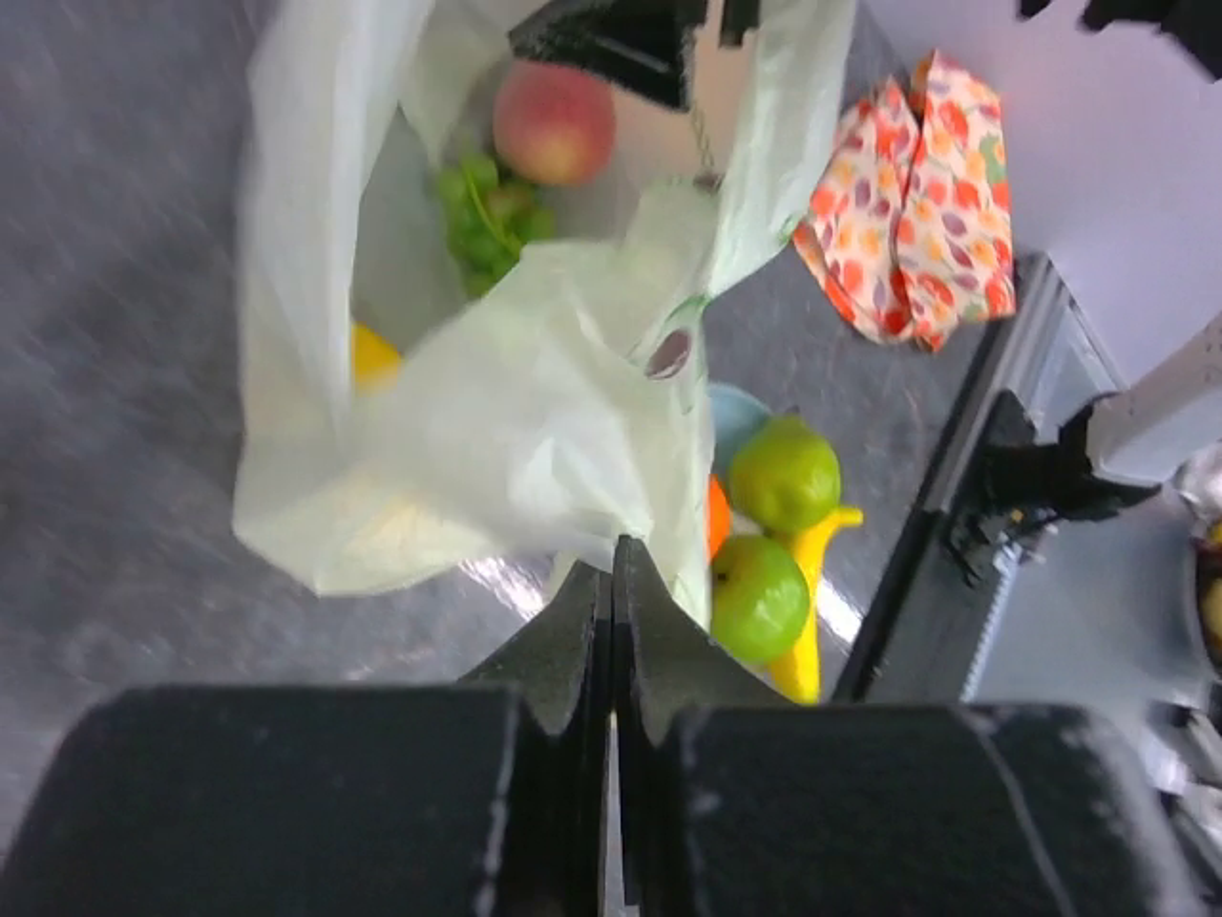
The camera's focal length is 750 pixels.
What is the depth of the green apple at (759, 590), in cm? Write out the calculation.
True size ~ 7.8 cm
Opposite edges: (759, 537), (759, 663)
Size in the image = 663 - 537 = 126 px
Distance from the camera = focal length * true size / size in the image = 750 * 7.8 / 126 = 46.4 cm
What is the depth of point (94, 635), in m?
0.322
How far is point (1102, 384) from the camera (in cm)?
89.9
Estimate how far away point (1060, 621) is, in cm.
78.7
